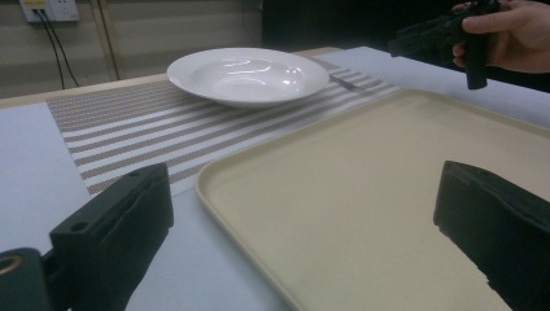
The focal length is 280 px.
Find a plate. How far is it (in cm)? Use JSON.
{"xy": [243, 77], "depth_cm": 43.0}
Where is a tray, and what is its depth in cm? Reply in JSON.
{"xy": [319, 197], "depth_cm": 22.7}
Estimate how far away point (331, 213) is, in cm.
21.3
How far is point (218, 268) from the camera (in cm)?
17.2
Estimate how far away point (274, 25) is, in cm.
154.9
